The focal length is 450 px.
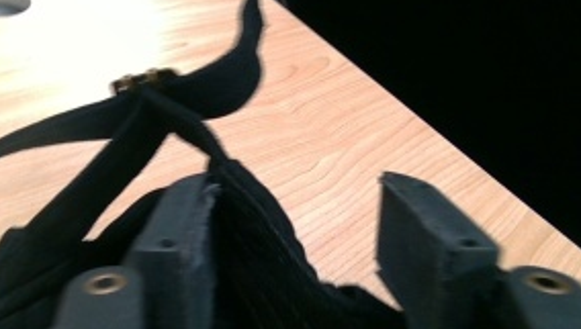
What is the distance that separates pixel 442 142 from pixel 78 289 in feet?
1.180

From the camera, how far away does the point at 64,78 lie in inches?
11.50

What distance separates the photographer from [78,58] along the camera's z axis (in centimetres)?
31.1

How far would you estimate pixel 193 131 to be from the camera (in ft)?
0.369

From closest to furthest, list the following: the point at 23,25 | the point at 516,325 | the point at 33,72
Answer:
the point at 516,325
the point at 33,72
the point at 23,25

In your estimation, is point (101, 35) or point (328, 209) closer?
point (328, 209)

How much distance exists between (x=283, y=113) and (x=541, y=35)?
0.498 m

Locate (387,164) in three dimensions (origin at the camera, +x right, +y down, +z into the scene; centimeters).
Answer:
(7.1, 0.0, 33.9)

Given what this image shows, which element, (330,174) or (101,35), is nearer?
(330,174)

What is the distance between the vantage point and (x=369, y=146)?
34.8 cm

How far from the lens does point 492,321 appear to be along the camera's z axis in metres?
0.073

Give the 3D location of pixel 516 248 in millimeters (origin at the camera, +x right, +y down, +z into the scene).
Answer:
(155, 58, 319)

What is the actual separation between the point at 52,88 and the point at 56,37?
0.060 meters

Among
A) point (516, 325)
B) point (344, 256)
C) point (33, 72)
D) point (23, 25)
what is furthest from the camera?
point (23, 25)

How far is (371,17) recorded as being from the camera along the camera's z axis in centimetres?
87.9

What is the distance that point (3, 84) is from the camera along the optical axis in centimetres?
27.0

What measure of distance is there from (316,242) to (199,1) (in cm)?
27.3

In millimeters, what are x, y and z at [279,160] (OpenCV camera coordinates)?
(-8, -3, 304)

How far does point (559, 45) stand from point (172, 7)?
533 mm

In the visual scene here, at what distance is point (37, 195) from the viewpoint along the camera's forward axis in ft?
0.739

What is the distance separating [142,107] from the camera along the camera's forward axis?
0.364ft

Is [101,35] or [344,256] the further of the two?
[101,35]

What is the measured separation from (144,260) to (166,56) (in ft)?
0.992
